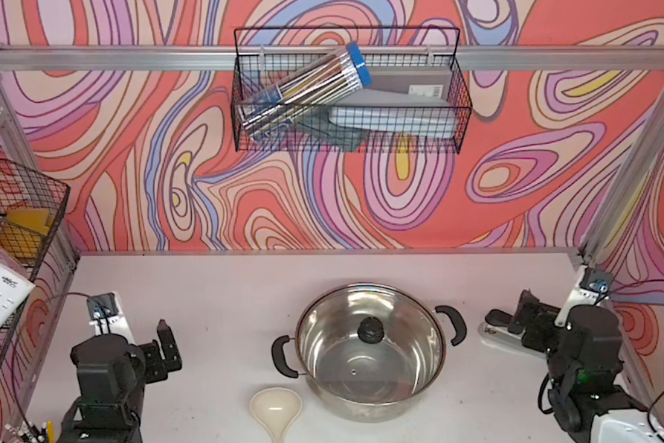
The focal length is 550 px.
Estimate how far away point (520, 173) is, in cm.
112.5
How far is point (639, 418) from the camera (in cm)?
60.3
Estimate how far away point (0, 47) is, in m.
0.889
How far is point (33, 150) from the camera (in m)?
1.053
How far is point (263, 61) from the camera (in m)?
0.897
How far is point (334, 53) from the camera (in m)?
0.815
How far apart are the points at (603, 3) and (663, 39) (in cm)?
13.5
